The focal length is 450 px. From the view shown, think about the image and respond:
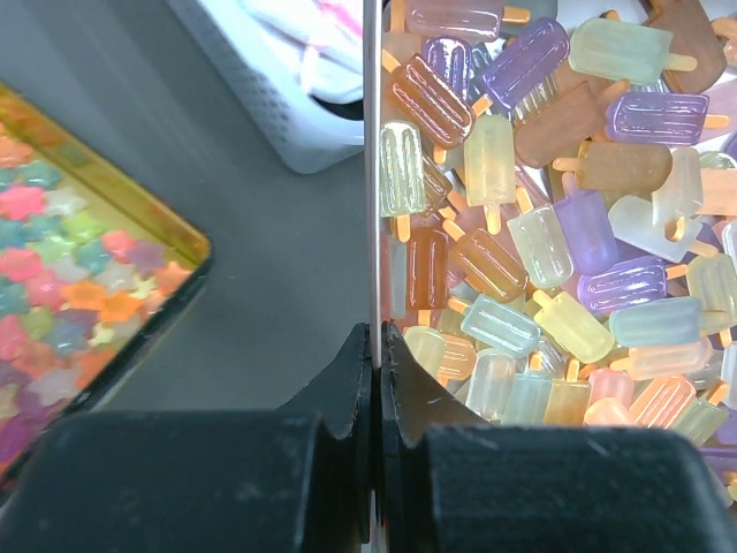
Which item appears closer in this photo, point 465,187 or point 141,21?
point 465,187

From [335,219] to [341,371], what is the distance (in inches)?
9.52

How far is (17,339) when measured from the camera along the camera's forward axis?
22.1 cm

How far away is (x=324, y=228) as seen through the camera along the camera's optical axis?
32.7 cm

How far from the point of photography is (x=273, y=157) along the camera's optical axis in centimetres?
33.2

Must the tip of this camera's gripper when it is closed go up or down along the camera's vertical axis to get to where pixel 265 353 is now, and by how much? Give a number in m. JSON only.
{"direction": "down", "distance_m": 0.028}

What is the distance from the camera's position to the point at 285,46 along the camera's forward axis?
0.837ft

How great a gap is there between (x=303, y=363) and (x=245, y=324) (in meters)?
0.044

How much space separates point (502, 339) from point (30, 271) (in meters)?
0.240

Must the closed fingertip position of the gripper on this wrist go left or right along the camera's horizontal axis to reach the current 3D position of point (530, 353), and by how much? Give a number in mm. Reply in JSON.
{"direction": "right", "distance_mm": 52}

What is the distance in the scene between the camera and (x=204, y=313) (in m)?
0.272

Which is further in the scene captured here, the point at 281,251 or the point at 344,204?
the point at 344,204

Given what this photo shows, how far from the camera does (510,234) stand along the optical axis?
0.484 ft

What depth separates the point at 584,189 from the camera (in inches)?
5.82

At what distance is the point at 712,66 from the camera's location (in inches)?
5.60

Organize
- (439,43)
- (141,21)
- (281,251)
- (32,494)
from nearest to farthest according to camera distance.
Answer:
(32,494)
(439,43)
(281,251)
(141,21)

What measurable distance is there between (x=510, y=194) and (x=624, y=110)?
0.149 ft

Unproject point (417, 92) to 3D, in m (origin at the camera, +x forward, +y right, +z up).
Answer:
(0.140, 0.013, 0.058)

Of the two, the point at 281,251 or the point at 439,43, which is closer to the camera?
the point at 439,43

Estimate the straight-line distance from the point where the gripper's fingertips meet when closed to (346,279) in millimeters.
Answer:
173

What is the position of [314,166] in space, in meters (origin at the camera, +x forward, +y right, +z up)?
(0.316, -0.042, 0.078)

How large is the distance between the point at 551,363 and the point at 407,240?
0.066m

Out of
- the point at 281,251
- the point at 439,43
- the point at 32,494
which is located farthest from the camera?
the point at 281,251

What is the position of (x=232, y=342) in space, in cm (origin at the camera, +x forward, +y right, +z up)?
(27.3, -8.6, -4.0)

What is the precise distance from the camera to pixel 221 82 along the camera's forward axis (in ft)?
1.104

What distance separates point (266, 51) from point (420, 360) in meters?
0.180

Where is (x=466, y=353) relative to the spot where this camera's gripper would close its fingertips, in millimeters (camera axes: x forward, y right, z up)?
(2, 30, -6)
